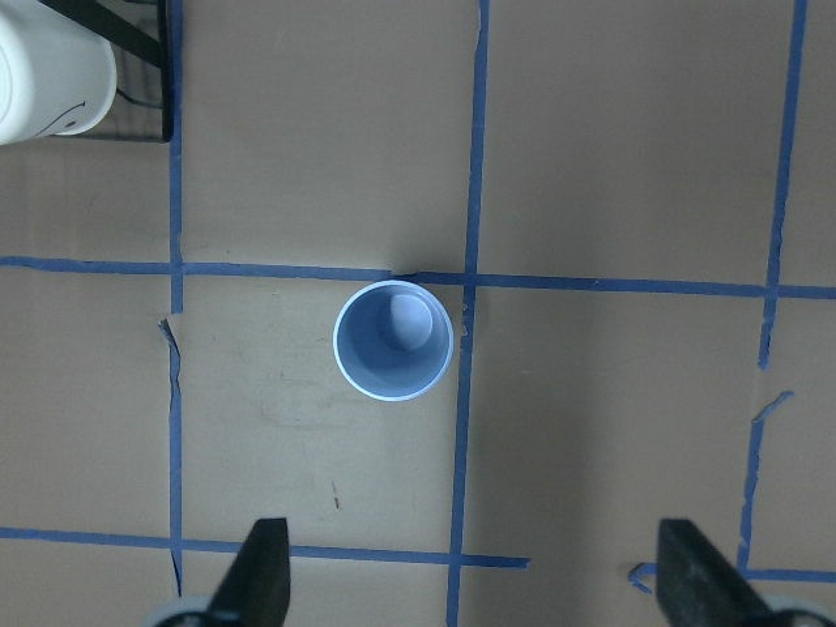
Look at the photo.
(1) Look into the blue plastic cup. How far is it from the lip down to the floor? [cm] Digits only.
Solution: 10.2
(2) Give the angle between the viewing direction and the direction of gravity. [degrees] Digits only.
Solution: 6
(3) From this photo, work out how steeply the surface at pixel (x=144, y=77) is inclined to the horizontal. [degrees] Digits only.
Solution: 5
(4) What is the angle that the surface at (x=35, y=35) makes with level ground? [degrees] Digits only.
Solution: 78
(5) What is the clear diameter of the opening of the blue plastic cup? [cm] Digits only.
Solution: 7.2
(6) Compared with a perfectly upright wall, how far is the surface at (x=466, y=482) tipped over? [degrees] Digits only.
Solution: 90
